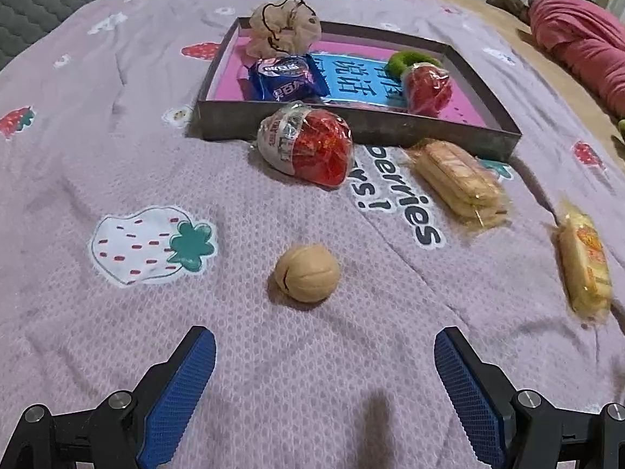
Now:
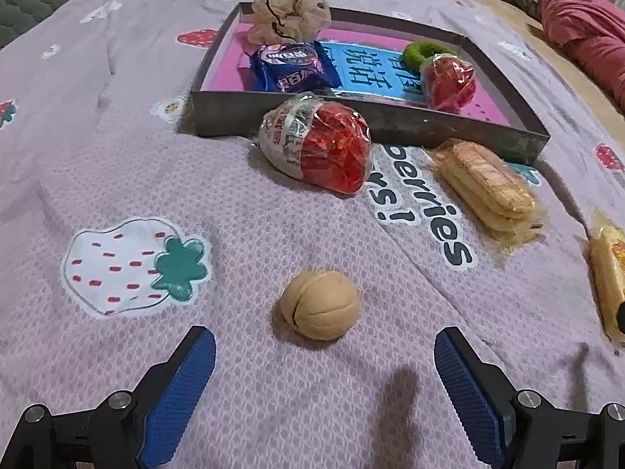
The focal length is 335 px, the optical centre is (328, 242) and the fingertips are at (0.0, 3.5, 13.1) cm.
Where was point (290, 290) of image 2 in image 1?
[281, 260]
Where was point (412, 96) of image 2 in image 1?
[394, 102]
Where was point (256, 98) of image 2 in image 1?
[254, 107]
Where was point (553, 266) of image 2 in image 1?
[519, 248]
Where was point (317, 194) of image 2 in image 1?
[306, 187]
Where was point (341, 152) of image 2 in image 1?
[326, 151]
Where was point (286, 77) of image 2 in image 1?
[280, 88]
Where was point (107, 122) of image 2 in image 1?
[123, 127]
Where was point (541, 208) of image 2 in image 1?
[504, 196]
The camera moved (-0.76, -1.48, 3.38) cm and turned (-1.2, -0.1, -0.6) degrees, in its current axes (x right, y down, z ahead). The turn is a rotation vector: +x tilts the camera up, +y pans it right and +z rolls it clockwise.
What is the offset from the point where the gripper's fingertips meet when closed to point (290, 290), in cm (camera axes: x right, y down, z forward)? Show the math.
Same point in image 1: (281, 260)
Lens distortion: small
Corrected for the turn = (281, 260) rotated by (1.2, 0.1, 0.6) degrees = (281, 252)
Disparity in y = 252 - 290 = -38 px
Pixels from centre = 252 - 242 = 10 px
Depth = (focal length * move down - pixels from centre * move ahead) / disparity = (335 * (-1.48) - 10 * 3.38) / (-38) = (-495.8 - 33.8) / (-38) = -529.6 / (-38) = 13.9 cm
Right of the camera = (x - centre x) * depth / focal length = (290 - 328) * 13.9 / 335 = -1.6 cm
Down from the camera = (y - centre y) * depth / focal length = (290 - 242) * 13.9 / 335 = 2.0 cm
From the fingertips = (right, down, depth) - fingertips = (-1.6, 2.0, 13.9) - (0.0, 3.5, 13.1) = (-1.6, -1.5, 0.8) cm
Between the fingers? maybe
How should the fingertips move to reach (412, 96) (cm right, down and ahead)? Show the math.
Same point in image 1: (394, 102)
Lens distortion: too large to triangulate
Depth ~ 28.9 cm
Right of the camera ~ 8.0 cm
Down from the camera ~ -13.8 cm
From the fingertips = (right, down, depth) - fingertips = (8.0, -13.8, 28.9) - (0.0, 3.5, 13.1) = (8.0, -17.3, 15.8) cm
Between the fingers? no
